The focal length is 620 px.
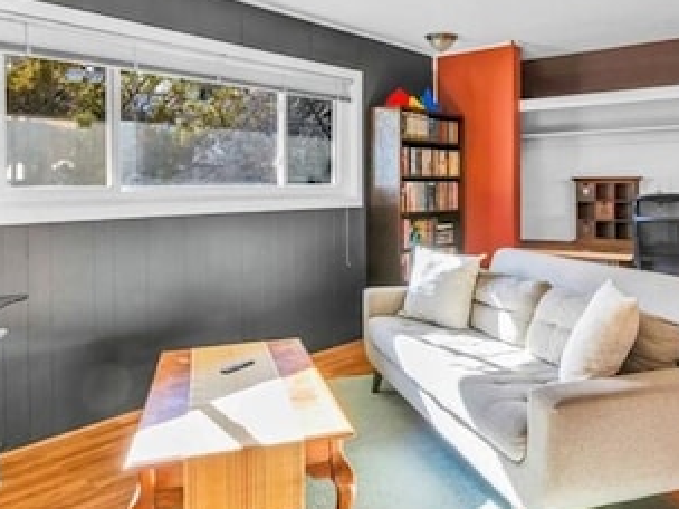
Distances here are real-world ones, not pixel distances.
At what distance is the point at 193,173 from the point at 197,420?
6.52 feet

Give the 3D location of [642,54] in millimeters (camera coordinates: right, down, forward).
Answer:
(2352, -1548, 4412)

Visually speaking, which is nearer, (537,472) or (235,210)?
(537,472)

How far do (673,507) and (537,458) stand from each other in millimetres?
795

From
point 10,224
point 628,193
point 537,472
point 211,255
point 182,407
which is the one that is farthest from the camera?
point 628,193

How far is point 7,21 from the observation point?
294 cm

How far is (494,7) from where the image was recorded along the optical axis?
3.73 metres

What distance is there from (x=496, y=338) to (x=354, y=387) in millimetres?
1004

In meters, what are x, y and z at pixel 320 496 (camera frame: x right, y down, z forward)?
(-0.05, 0.91, 2.49)

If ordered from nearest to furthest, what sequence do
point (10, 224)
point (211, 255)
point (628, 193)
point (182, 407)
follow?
point (182, 407)
point (10, 224)
point (211, 255)
point (628, 193)

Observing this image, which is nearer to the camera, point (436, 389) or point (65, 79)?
point (436, 389)

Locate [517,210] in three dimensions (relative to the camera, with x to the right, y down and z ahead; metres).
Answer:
(1.43, -0.35, 4.76)

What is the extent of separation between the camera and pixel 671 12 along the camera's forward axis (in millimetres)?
3659

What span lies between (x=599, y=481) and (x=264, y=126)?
2984 millimetres

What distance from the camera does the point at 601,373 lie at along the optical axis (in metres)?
2.05

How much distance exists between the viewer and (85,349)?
3.29 metres

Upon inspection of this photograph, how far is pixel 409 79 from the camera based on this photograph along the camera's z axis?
493 cm

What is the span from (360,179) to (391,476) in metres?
2.45

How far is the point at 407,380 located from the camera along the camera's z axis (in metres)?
2.90

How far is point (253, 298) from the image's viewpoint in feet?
13.0

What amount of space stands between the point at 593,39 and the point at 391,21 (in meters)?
1.58

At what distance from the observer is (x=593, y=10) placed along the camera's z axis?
3681 mm

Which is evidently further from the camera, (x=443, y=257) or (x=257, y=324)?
(x=257, y=324)
